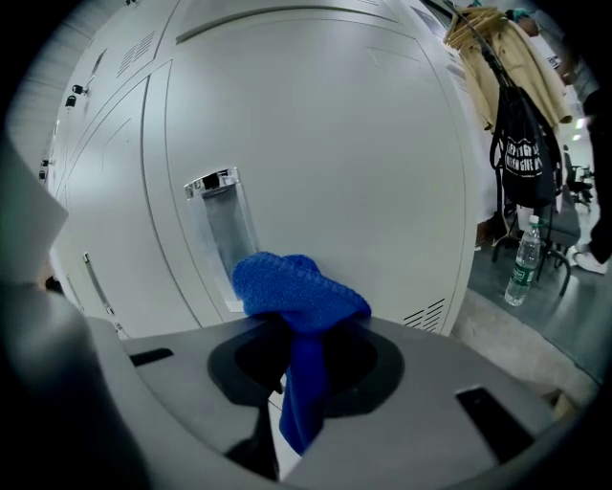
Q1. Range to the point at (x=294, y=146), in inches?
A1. Approximately 3.2 inches

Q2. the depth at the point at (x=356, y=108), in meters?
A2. Approximately 0.078 meters

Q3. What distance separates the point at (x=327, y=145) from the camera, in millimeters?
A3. Approximately 84 millimeters

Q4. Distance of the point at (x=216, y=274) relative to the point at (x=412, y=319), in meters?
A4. Approximately 0.205 meters

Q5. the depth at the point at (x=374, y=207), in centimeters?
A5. Approximately 9.7 centimeters

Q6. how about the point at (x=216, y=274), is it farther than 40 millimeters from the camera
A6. Yep

